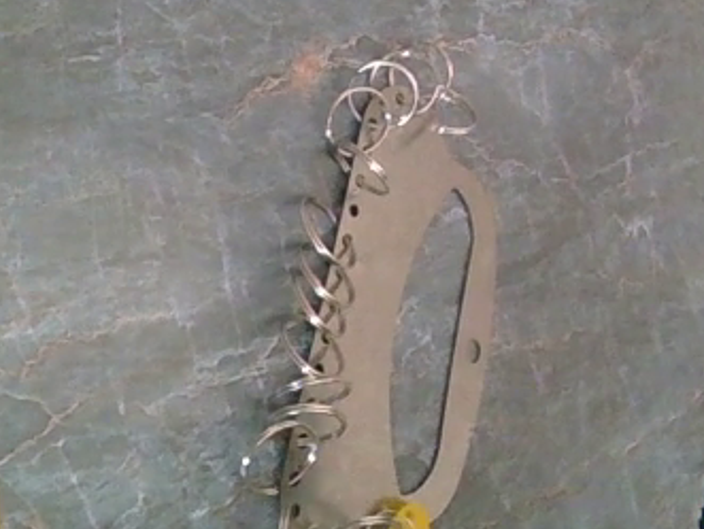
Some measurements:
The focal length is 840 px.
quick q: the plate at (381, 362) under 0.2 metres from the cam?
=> No
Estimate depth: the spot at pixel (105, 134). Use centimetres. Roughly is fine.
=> Its depth is about 21 centimetres.
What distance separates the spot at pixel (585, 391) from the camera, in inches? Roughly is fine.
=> 14 inches from the camera.
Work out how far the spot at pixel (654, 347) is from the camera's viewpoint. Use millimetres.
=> 392 millimetres or so.
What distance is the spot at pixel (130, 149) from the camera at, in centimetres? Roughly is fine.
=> That's 21 centimetres.
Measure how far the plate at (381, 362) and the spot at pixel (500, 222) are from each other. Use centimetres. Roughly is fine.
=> Approximately 8 centimetres.
